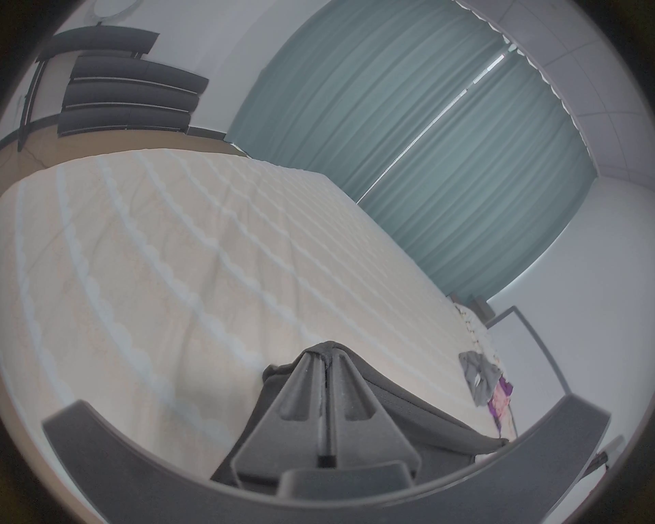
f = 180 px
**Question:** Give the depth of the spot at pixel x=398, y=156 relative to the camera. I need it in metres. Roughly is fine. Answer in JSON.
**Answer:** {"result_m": 1.24}

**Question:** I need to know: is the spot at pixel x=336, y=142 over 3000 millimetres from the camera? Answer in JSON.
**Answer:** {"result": false}

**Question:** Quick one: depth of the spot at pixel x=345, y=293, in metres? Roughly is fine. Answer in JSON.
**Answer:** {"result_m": 0.35}

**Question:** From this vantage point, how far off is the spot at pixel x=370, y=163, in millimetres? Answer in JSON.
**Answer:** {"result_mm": 1331}

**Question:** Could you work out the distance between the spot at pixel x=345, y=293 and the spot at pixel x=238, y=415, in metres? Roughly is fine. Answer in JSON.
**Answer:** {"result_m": 0.27}

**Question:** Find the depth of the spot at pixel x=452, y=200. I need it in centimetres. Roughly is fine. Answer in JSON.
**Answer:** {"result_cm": 124}

